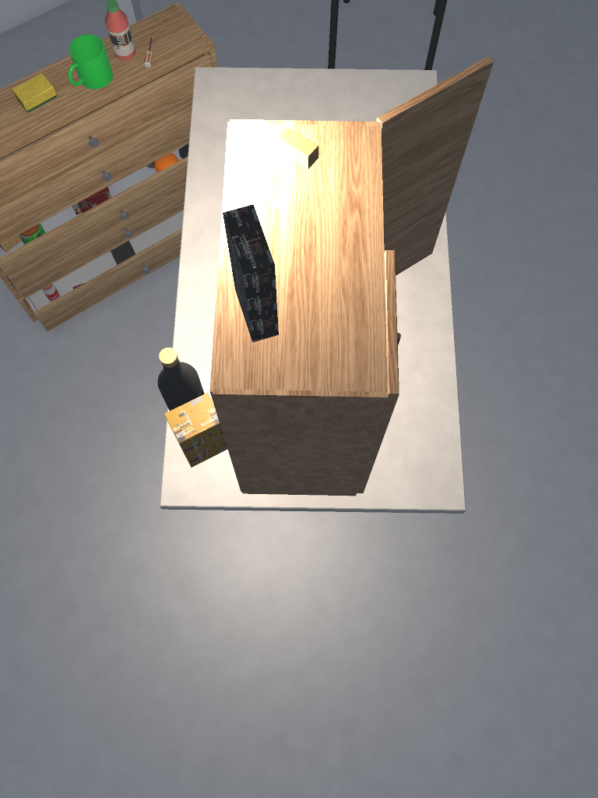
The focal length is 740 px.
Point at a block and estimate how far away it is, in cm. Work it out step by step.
Position in the image: (297, 148)
Edges: (278, 136), (316, 159)
Size in the image = sqrt((316 - 278)^2 + (159 - 136)^2) = 44 px
Real size ≈ 6.3 cm
Depth = focal length * real size / size in the image = 740 * 6.3 / 44 = 106.0 cm
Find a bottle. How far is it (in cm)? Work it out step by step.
Position in the image: (177, 380)
Edges: (158, 383), (193, 367)
Size in the image = sqrt((193 - 158)^2 + (383 - 367)^2) = 38 px
Real size ≈ 7.0 cm
Depth = focal length * real size / size in the image = 740 * 7.0 / 38 = 136.3 cm
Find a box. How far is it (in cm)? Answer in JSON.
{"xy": [252, 272], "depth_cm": 81.0}
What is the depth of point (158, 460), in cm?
240.3
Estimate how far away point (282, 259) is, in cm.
101.8
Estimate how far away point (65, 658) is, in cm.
218.9
